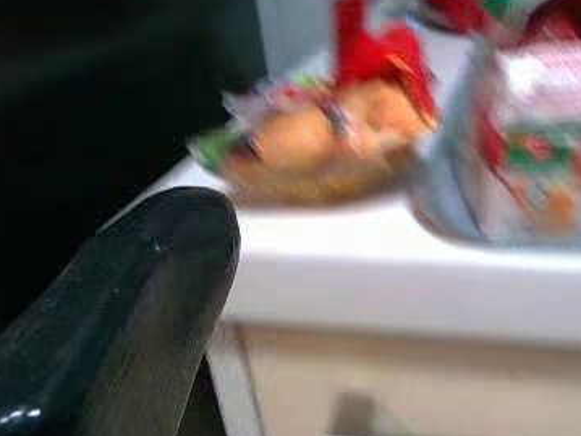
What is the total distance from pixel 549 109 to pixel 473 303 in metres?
0.086

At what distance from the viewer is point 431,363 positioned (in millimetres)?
299

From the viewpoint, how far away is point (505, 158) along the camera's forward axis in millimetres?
236

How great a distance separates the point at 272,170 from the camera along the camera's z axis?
0.298m

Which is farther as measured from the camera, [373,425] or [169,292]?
[373,425]

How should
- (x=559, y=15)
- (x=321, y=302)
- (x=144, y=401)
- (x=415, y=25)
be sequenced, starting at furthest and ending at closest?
1. (x=415, y=25)
2. (x=321, y=302)
3. (x=559, y=15)
4. (x=144, y=401)

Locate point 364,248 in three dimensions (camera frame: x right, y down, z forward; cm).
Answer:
(3.1, 1.3, 27.3)

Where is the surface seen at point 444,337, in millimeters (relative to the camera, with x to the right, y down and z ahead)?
(67, 53, 289)

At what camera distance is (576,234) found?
0.243m

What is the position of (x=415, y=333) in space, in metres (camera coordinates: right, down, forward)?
(0.054, 0.049, 0.284)

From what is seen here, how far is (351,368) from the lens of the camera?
31.8 cm

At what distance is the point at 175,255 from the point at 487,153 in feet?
0.610

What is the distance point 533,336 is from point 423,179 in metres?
0.085

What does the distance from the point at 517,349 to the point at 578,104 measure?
4.48 inches

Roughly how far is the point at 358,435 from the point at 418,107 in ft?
0.550

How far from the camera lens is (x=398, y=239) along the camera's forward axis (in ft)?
0.893

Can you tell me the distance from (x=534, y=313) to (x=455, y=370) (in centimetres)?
5.5

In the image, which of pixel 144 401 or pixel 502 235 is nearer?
pixel 144 401

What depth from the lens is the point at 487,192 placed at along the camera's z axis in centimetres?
25.0

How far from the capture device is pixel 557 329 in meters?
0.256

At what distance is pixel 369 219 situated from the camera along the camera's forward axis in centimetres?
28.5

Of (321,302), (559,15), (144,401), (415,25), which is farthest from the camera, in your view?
(415,25)

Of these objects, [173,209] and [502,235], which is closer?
[173,209]
